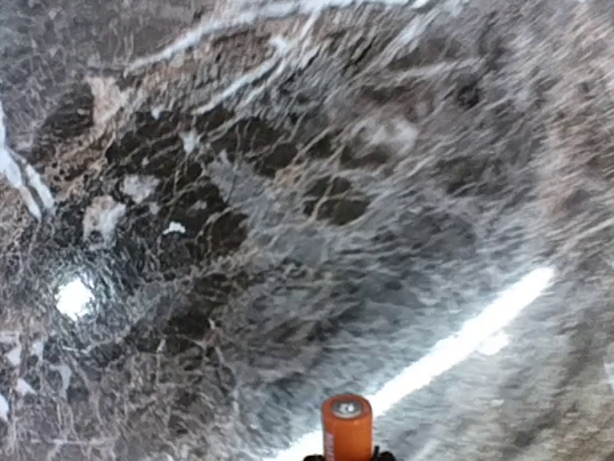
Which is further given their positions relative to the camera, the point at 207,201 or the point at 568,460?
the point at 568,460

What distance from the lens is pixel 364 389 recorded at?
14.0 cm

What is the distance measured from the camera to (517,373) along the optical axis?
0.481 ft

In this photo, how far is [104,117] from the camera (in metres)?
0.125

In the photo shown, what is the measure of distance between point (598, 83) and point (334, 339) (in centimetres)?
13.7

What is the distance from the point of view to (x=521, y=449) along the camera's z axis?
5.88 inches

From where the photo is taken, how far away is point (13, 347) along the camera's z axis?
12.5 cm

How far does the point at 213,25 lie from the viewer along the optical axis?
0.127 metres

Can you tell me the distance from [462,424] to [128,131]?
0.146 meters

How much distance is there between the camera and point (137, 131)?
126 mm

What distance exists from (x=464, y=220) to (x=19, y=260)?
14.2 centimetres

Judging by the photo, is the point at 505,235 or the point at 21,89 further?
the point at 505,235

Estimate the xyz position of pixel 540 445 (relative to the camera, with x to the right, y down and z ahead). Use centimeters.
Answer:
(9.1, 8.6, 15.1)

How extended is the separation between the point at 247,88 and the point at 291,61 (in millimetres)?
15

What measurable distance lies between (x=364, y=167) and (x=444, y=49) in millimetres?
48

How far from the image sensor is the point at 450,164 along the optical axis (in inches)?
5.45

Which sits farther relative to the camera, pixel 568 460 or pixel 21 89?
pixel 568 460

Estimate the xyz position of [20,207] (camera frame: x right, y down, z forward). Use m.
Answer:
(-0.089, -0.007, 0.123)

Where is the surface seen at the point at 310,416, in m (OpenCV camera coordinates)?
(0.001, 0.059, 0.138)

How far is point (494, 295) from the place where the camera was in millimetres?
143

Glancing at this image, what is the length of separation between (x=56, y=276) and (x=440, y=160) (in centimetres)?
12.4
